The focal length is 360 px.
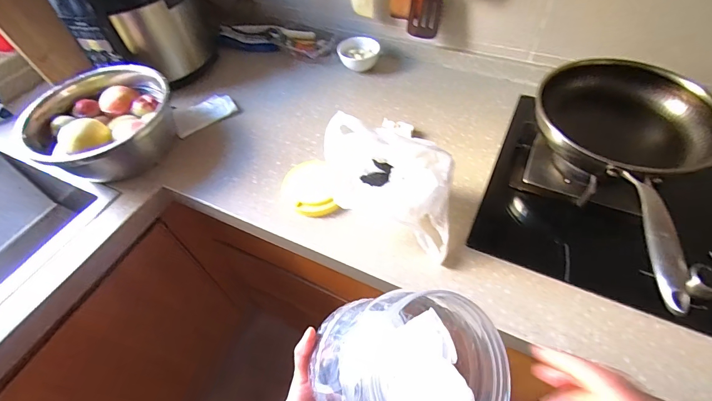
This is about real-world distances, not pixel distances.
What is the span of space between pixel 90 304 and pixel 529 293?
76.7 cm

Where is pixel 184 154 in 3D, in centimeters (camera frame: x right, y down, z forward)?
(-36.0, -9.7, 75.5)

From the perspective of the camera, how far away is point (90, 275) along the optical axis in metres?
0.639

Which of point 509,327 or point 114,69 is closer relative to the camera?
point 509,327

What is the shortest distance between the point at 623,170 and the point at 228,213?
632mm

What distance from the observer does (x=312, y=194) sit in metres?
0.654

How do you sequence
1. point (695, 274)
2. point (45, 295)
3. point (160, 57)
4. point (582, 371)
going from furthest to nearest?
point (160, 57) > point (45, 295) > point (695, 274) > point (582, 371)

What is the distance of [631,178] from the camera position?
500 mm

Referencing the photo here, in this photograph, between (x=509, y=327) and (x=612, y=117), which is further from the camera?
(x=612, y=117)

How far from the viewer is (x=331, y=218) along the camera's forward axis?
639 mm

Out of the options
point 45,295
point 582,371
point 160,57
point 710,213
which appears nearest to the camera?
point 582,371

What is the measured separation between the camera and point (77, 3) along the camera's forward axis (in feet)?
2.411

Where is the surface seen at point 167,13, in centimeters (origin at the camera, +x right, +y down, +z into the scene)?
(-42.5, -42.2, 80.9)

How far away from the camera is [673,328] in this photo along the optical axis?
1.596 feet

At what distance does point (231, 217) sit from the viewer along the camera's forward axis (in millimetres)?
648

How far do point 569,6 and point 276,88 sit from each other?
2.149 feet

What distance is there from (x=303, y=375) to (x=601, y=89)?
677 millimetres

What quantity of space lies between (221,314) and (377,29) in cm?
90.9

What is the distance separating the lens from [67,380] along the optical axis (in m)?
0.664

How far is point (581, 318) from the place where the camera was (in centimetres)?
50.9

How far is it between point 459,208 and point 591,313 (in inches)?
9.61

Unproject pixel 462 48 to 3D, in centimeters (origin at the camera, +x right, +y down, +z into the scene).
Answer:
(24.7, -35.1, 83.0)

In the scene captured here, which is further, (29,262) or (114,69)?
(114,69)
